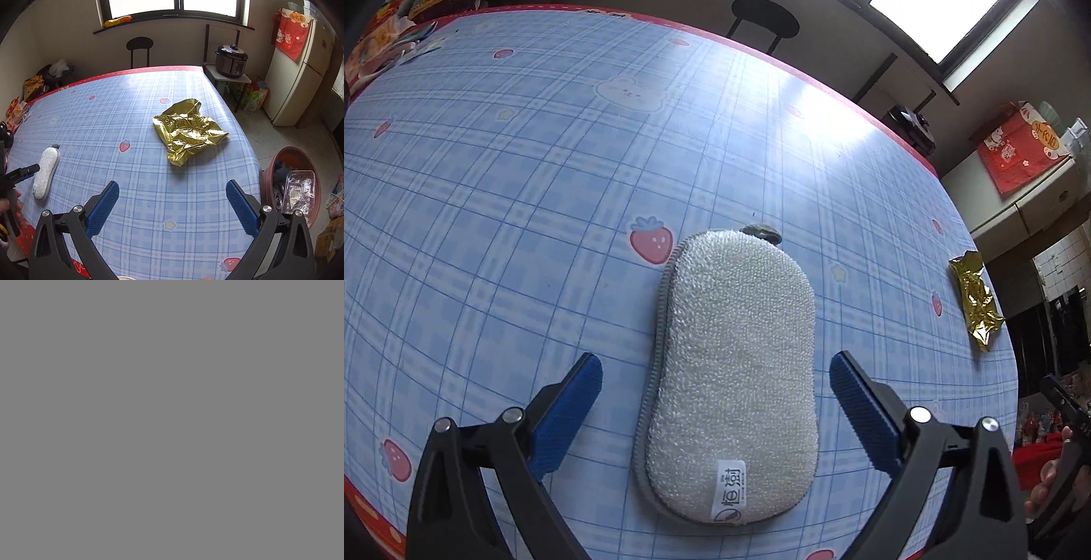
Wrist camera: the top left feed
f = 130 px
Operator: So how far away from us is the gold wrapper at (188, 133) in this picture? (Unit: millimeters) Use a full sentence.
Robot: The gold wrapper at (188, 133) has a depth from the camera of 256 mm.
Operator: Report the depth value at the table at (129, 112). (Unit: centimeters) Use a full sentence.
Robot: Relative to the camera, the table at (129, 112) sits at a depth of 32.7 cm.
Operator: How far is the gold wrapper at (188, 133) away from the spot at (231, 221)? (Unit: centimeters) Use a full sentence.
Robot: The distance separating the gold wrapper at (188, 133) and the spot at (231, 221) is roughly 17.6 cm.
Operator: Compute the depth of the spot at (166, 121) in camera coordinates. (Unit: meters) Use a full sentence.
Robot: The spot at (166, 121) lies at roughly 0.282 m from the camera.
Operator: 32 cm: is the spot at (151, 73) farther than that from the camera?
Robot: Yes.
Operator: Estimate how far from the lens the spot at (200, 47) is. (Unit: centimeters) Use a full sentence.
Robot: The distance between the lens and the spot at (200, 47) is 104.9 cm.
